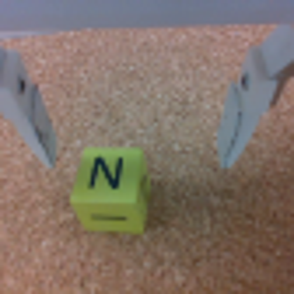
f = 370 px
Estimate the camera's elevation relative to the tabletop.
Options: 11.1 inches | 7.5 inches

7.5 inches

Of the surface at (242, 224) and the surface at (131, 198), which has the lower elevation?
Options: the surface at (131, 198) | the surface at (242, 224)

the surface at (242, 224)

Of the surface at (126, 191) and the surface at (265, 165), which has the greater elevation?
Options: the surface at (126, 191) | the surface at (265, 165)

the surface at (126, 191)

